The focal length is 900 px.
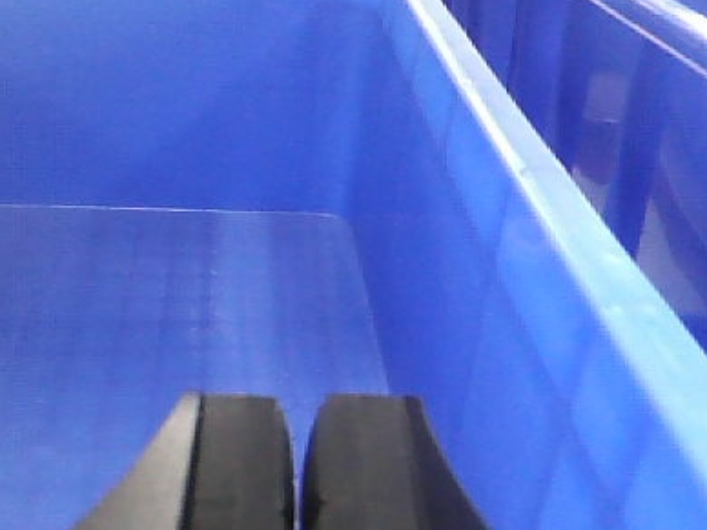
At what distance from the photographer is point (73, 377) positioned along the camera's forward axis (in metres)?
0.393

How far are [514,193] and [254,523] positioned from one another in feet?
0.563

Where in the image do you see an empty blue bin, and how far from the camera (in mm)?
(563, 317), 211 mm

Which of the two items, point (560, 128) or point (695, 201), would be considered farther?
point (560, 128)

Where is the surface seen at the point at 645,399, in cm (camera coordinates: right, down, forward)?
(5.5, 2.5, 17.6)

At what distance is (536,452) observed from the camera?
0.786ft

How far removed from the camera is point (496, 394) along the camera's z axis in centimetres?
26.1

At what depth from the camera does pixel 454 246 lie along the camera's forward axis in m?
0.296

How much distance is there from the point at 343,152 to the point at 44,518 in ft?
0.870

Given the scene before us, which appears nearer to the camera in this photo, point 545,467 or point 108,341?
point 545,467

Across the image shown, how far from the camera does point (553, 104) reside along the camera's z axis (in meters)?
0.526

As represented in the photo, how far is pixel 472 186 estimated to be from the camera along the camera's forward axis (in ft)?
0.919

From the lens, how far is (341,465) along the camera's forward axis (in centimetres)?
9.7

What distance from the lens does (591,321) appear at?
0.199 meters

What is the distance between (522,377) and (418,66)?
0.164 meters

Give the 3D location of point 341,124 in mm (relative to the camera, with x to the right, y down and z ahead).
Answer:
(-7, -78, 498)

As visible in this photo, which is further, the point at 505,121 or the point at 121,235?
the point at 121,235

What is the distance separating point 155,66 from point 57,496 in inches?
9.49
